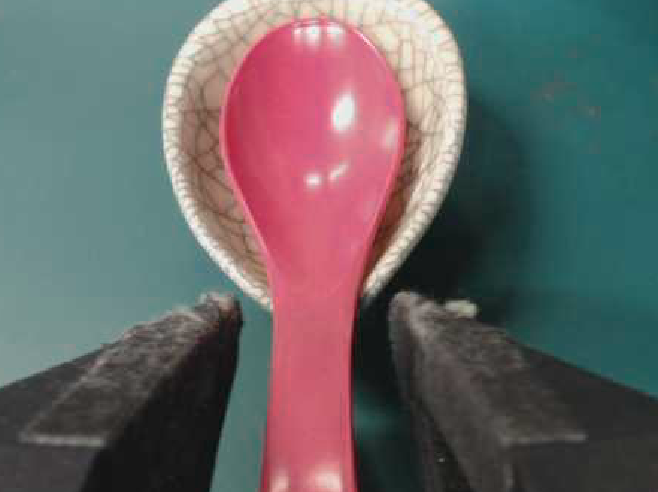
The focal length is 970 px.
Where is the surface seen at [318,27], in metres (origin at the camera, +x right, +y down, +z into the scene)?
(-0.002, -0.047, 0.211)

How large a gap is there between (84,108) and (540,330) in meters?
0.125

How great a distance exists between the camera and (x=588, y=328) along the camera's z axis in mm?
199

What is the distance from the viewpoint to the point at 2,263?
8.76 inches

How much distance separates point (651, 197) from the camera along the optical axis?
213 mm

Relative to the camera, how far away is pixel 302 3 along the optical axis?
21.4cm

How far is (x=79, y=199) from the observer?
22.9cm

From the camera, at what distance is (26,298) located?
0.217 metres

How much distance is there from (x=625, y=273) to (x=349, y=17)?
0.081 m

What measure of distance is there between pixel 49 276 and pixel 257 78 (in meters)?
0.065

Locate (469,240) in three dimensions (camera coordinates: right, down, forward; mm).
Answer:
(31, -1, 213)

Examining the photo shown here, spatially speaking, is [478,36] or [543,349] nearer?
[543,349]

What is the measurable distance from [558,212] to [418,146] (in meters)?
0.038

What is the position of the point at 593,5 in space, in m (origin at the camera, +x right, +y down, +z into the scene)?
(0.066, -0.060, 0.245)

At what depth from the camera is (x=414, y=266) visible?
0.211 metres

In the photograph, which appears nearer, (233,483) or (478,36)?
(233,483)

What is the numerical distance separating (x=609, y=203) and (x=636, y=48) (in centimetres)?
4.6

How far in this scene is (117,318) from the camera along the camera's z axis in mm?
212

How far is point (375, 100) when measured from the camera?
20.1 centimetres

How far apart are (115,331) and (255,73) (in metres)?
0.063
